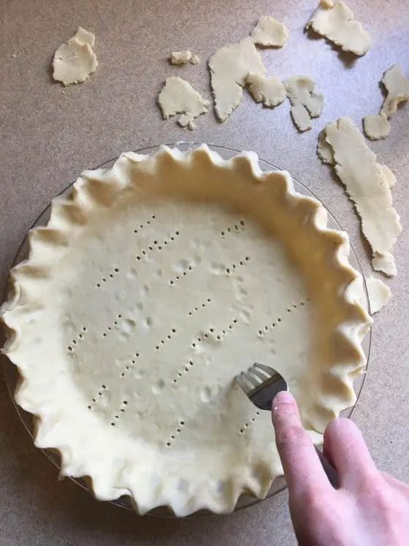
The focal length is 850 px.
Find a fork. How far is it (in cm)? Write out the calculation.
Pixel: (264, 396)
Endpoints: (248, 368), (339, 482)
Span in pixels = √((339 − 248)² + (482 − 368)²) = 146 px
True span ≈ 9.0 cm
Distance = focal length × true span ÷ span in pixels = 850 × 9.0 ÷ 146 = 52.4 cm
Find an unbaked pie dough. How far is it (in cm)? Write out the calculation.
Pixel: (364, 188)
Endpoints: (337, 120), (395, 273)
Span in pixels = √((395 − 337)² + (273 − 120)²) = 164 px
True span ≈ 11.9 cm
Distance = focal length × true span ÷ span in pixels = 850 × 11.9 ÷ 164 = 61.7 cm
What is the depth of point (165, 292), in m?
0.566
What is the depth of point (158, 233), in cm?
57.1
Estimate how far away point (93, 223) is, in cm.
56.6
